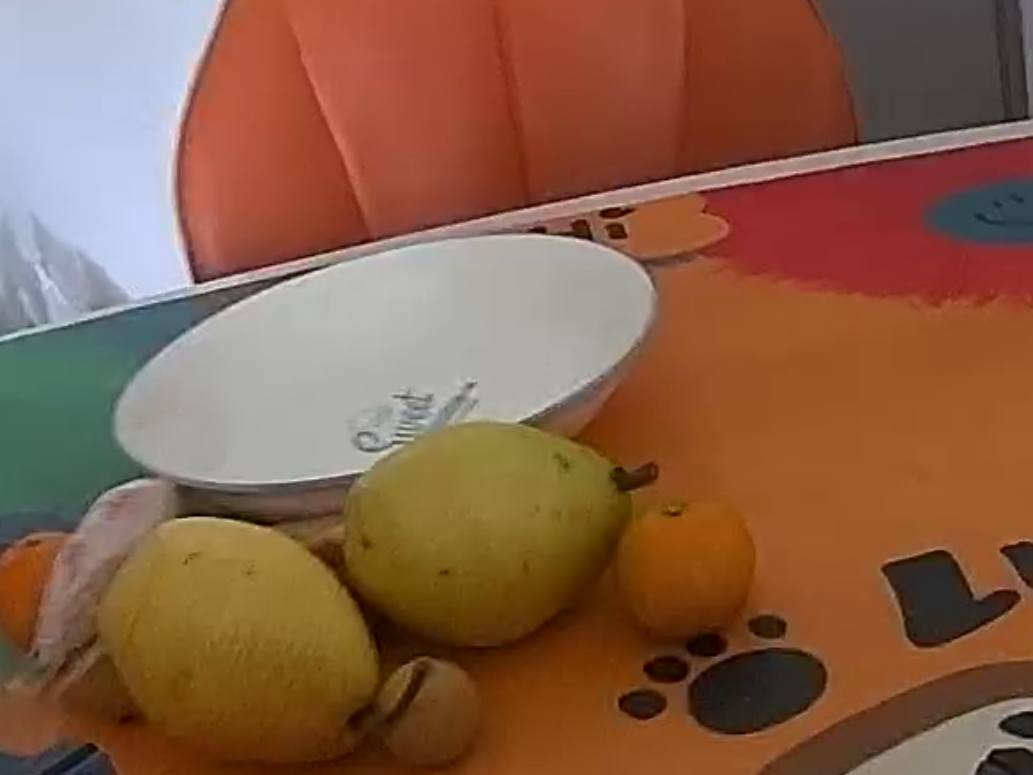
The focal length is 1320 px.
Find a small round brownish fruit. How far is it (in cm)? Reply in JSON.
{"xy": [425, 712], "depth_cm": 31.8}
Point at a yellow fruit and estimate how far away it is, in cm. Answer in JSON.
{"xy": [237, 641], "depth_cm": 31.7}
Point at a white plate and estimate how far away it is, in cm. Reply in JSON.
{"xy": [287, 393], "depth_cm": 52.3}
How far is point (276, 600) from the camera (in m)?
0.323
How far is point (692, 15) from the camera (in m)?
0.880
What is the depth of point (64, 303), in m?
1.951
